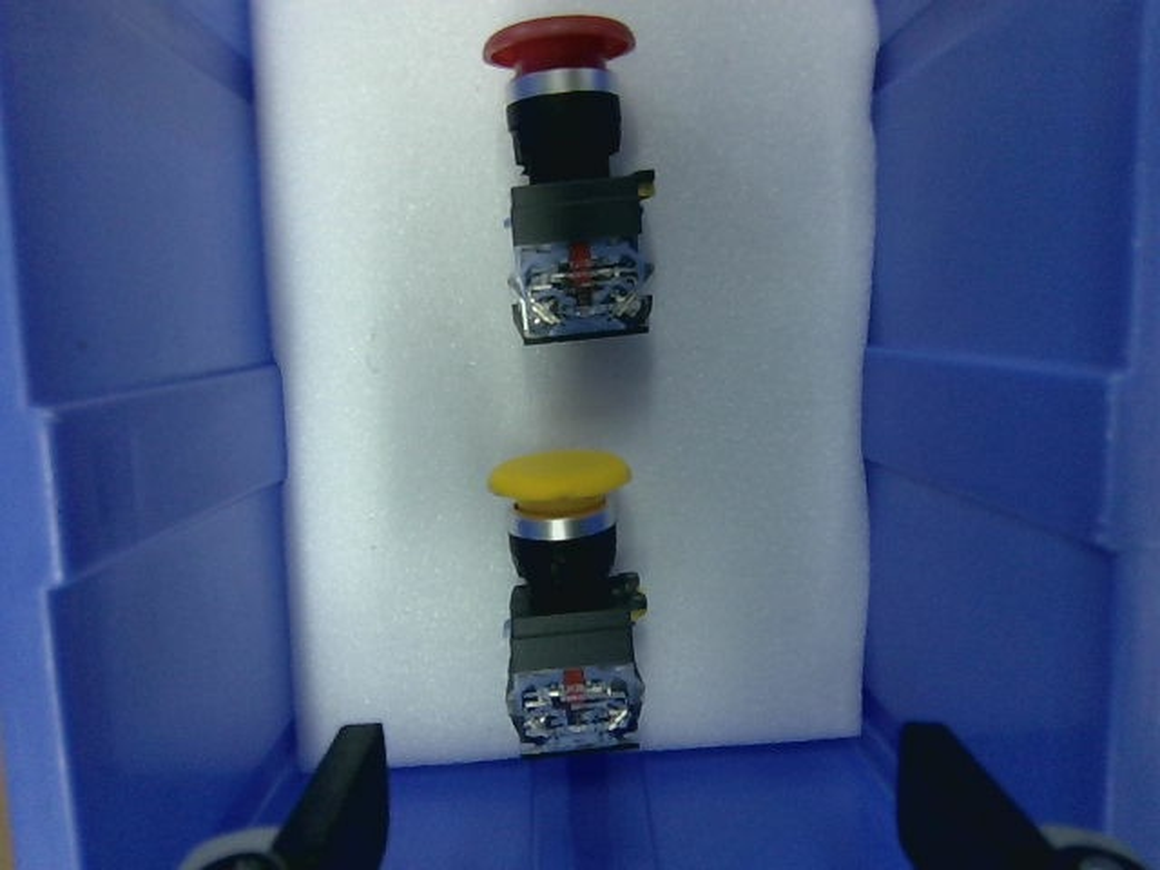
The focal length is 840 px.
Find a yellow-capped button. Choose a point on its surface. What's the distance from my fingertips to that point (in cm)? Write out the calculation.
Where the fingertips would meet: pixel (649, 739), depth: about 16.0 cm
Yellow-capped button: pixel (557, 481), depth: about 22.2 cm
Forward = object depth - fingertip depth = 22.2 - 16.0 = 6.2 cm
Right of the fingertips: about -2.0 cm
Down from the fingertips: about -4.6 cm
Distance = sqrt(forward^2 + right^2 + down^2) = sqrt(6.2^2 + (-2.0)^2 + (-4.6)^2) = 8.0 cm
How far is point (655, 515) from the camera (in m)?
0.249
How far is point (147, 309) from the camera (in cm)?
17.3
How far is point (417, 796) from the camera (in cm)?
24.4
